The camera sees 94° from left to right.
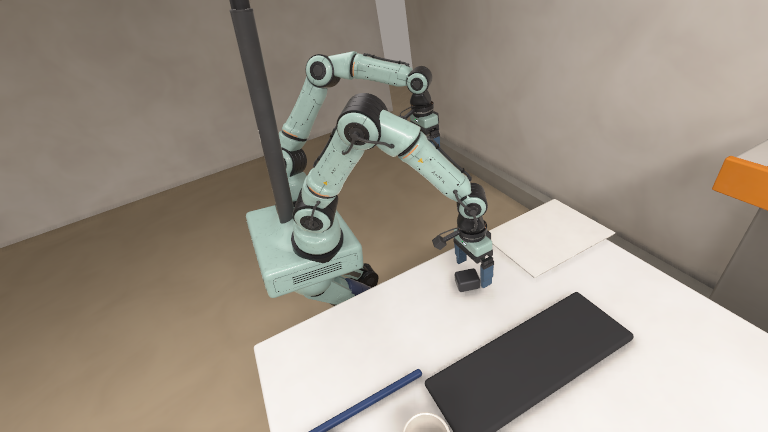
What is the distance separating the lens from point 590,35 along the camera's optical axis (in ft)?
5.29

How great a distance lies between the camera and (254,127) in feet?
11.85

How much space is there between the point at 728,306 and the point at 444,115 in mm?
2208

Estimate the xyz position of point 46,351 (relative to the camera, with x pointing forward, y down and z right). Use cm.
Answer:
(208.3, 79.0, -196.9)

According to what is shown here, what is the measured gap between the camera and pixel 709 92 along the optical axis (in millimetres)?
1297

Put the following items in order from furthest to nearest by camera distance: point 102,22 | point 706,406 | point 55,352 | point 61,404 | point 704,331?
point 102,22 → point 55,352 → point 61,404 → point 704,331 → point 706,406

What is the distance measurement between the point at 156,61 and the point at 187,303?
2.13m

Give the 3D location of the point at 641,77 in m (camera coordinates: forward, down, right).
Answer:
(1.486, -0.576, 1.072)

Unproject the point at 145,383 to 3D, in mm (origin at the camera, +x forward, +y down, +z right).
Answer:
(1794, 841, -1198)

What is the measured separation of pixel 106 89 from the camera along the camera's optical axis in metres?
2.96

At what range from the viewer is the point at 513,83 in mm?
2152

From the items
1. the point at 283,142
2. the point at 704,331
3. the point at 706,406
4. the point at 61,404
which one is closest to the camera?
the point at 706,406

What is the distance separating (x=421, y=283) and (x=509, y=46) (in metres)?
1.70

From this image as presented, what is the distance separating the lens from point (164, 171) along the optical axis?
11.305 ft

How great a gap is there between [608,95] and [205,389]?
2.34 metres

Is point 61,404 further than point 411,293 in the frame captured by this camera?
Yes

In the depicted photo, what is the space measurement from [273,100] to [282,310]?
7.698 ft

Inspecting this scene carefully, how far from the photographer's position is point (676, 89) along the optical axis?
1388 mm

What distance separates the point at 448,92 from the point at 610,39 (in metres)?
1.38

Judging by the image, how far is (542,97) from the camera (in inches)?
78.54

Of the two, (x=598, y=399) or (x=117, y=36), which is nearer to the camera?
(x=598, y=399)

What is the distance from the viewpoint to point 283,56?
341.2 cm

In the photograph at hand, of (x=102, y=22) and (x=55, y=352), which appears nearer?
(x=55, y=352)
